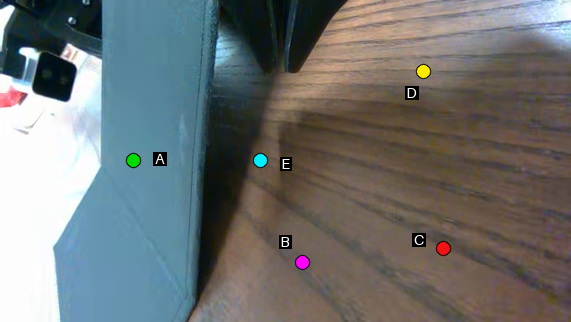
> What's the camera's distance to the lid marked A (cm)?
16.8 centimeters
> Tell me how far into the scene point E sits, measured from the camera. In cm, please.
11.6 centimeters
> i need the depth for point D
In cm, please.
8.5 centimeters
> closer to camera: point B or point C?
point C
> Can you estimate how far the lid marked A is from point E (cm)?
9.4 centimeters
